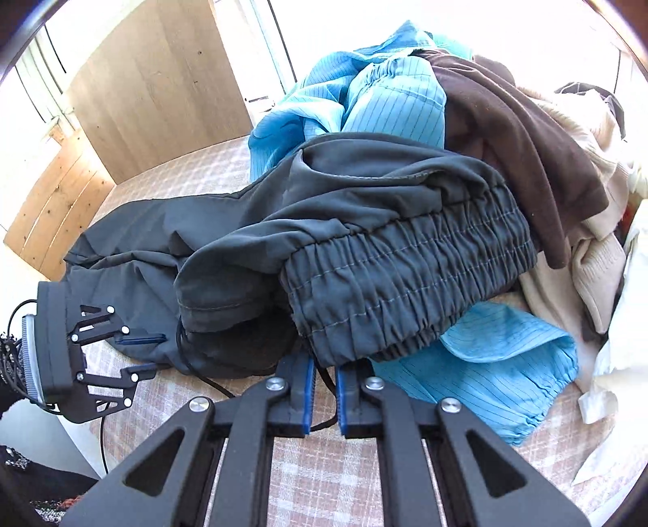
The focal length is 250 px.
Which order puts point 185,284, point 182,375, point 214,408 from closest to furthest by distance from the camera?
point 214,408 → point 185,284 → point 182,375

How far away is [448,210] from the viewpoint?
0.301 ft

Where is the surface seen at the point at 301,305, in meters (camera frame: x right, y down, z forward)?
(-0.008, 0.013, 0.090)

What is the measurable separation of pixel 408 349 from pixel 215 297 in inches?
3.37

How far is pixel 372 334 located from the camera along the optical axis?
0.085 m

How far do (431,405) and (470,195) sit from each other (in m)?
0.084

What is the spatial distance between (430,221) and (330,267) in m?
0.044

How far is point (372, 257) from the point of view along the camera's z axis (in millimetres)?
89

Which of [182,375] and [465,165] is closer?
[465,165]

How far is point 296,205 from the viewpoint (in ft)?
0.316

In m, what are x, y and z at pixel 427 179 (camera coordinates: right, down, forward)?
(0.041, -0.036, 0.088)

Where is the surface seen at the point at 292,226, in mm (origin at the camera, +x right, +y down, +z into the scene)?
(-12, -17, 91)

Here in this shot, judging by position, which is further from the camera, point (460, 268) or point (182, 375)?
point (182, 375)

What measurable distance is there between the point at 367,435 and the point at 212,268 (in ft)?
0.292

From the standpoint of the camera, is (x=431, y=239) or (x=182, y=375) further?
(x=182, y=375)

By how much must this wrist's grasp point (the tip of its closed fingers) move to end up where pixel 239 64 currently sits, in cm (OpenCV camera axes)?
(-14.9, -39.8, 17.8)

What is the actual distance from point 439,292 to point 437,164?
0.166 feet

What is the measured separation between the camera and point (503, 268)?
0.089 m

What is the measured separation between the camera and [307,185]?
3.95 inches

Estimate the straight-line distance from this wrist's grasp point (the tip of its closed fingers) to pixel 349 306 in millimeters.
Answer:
50

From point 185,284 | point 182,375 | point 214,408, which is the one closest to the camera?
point 214,408

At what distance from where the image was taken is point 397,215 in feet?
0.297

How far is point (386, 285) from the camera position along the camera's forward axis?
86 millimetres

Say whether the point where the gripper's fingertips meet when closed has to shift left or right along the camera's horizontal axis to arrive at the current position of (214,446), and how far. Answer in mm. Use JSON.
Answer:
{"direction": "left", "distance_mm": 35}

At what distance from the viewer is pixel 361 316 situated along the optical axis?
0.086 metres

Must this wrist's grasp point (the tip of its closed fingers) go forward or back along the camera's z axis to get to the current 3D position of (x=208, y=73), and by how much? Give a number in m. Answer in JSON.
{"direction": "forward", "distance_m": 0.167}

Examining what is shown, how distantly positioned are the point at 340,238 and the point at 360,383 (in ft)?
0.172
